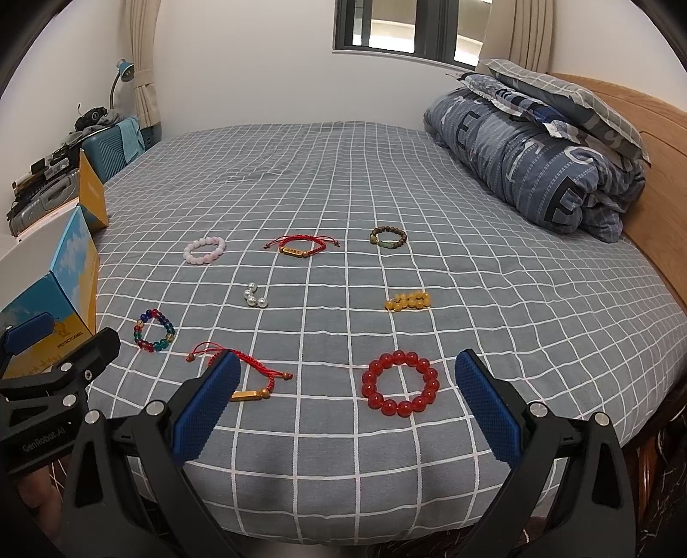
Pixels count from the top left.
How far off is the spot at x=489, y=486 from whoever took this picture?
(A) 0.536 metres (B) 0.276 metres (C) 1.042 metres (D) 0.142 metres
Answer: D
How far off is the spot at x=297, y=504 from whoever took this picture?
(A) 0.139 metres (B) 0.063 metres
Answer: A
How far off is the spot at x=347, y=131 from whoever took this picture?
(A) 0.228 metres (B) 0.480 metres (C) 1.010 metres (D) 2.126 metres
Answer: C
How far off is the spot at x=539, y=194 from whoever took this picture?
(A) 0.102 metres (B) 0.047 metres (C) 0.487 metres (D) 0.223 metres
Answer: C
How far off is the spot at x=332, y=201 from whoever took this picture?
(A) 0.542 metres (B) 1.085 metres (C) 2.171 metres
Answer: A
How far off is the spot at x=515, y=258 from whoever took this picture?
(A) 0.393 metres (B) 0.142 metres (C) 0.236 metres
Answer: A
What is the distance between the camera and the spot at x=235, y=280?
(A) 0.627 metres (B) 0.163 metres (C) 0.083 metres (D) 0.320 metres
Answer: D
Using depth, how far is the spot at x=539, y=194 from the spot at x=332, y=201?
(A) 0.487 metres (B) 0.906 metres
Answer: A
